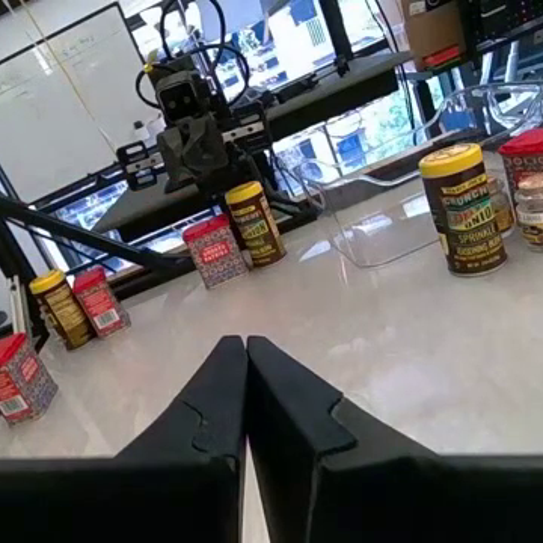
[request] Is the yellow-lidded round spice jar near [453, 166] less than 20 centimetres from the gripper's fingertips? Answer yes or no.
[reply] no
